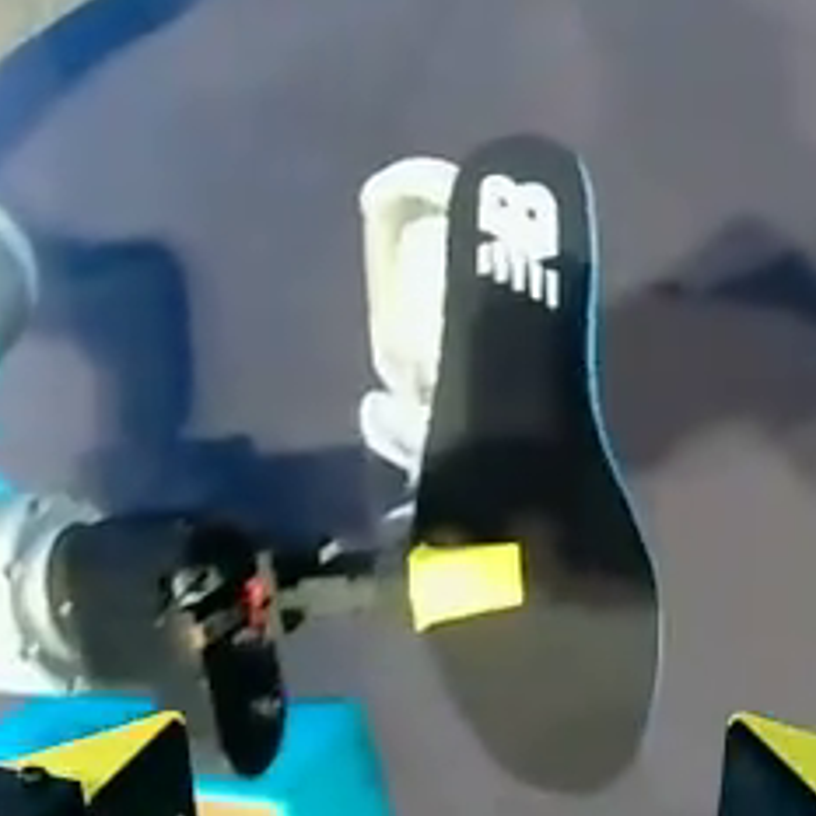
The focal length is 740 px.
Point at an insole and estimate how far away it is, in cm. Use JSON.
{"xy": [548, 677], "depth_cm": 26.2}
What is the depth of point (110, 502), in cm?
58.3
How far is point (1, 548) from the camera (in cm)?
26.8
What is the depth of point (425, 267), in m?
0.416
